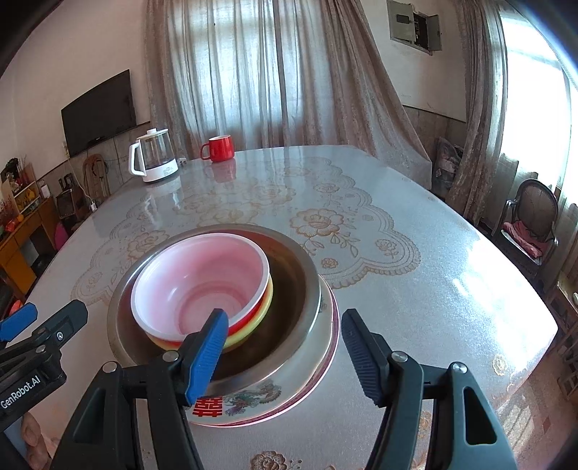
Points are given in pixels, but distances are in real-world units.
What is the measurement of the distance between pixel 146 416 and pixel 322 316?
184 mm

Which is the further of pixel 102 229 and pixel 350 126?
pixel 350 126

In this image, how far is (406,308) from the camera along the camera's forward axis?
21.3 centimetres

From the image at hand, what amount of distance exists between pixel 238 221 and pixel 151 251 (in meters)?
0.192

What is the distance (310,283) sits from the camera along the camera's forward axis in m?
0.162

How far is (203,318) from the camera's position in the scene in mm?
191

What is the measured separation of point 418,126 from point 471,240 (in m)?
2.338

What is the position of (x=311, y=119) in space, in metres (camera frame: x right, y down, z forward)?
(0.228, -1.090, 1.582)

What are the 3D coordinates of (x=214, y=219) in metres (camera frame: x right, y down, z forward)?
(-0.125, -0.060, 0.386)

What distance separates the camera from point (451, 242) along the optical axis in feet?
0.980

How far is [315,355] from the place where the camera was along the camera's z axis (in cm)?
13.9

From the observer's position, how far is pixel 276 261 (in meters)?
0.201

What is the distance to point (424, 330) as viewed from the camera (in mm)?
188

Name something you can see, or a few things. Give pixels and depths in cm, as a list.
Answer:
- wide stainless steel bowl (289, 289): 18.0 cm
- yellow-and-red bowl (249, 331): 14.2 cm

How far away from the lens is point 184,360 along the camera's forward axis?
0.072m

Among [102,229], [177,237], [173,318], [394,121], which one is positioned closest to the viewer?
[173,318]

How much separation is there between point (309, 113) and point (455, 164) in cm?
163.4

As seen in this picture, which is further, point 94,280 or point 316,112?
point 316,112
